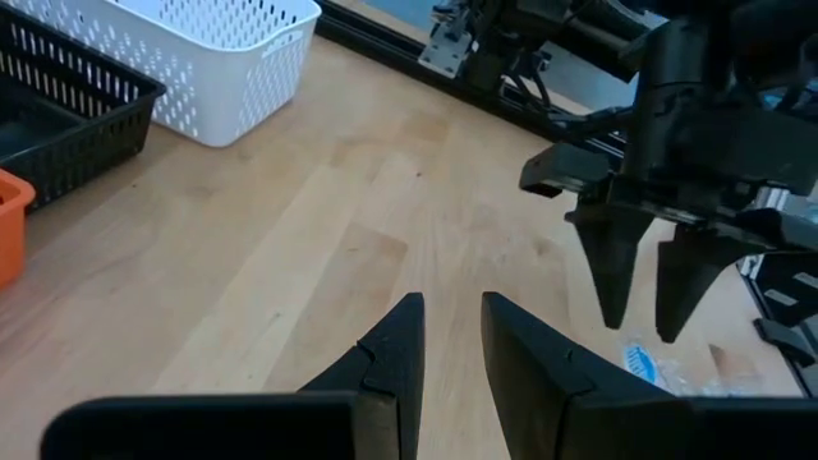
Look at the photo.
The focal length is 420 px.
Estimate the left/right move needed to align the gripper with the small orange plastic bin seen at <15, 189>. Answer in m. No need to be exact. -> For the small orange plastic bin seen at <15, 189>: 0.18 m left.
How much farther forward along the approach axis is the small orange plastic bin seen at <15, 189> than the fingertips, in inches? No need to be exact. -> 3 in from the fingertips.
